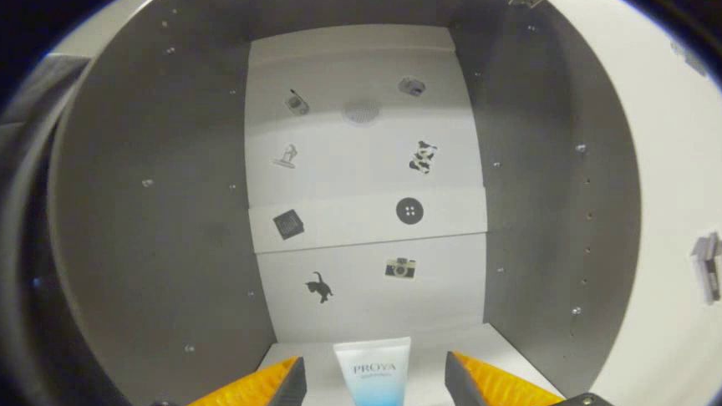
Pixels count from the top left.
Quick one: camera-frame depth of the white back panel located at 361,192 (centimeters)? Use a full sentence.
The depth of the white back panel located at 361,192 is 37.8 centimeters.
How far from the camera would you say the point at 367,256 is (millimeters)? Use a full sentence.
Looking through the camera, the point at 367,256 is about 371 millimeters away.
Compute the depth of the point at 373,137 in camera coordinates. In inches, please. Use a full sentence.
From the viewpoint of this photo, the point at 373,137 is 15.2 inches away.
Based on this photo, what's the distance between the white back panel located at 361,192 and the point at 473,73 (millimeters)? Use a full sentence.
From the white back panel located at 361,192 to the point at 473,73 it is 278 millimeters.
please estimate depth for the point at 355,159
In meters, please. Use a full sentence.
Relative to the camera, the point at 355,159 sits at a depth of 0.382 meters.
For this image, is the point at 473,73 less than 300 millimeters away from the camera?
no
